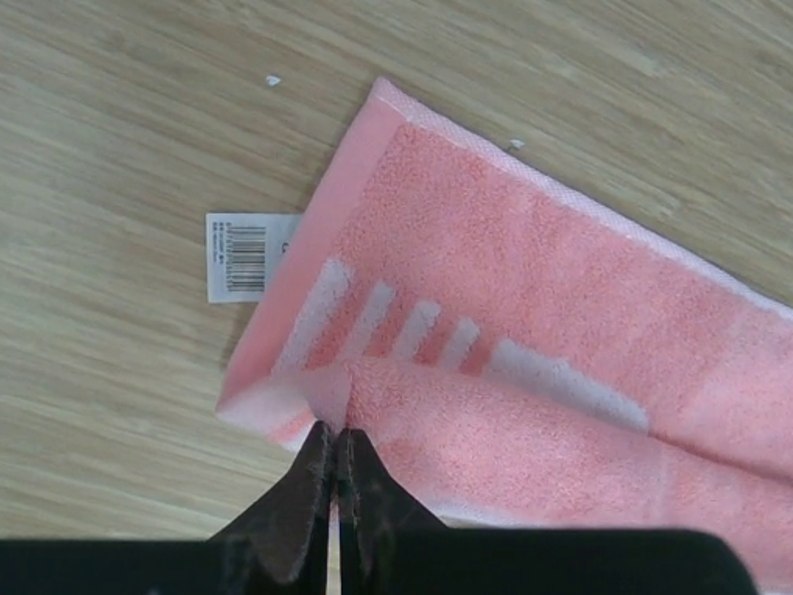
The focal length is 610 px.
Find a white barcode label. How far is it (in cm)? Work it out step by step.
Position in the image: (245, 256)
Edge pixels: (253, 214), (253, 301)
Span in pixels = 301 − 214 = 87 px
Physical span ≈ 3.0 cm
Distance = focal length × physical span ÷ span in pixels = 610 × 3.0 ÷ 87 = 21.0 cm
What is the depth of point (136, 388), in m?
0.220
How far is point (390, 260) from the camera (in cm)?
21.1
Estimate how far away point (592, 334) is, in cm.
23.1
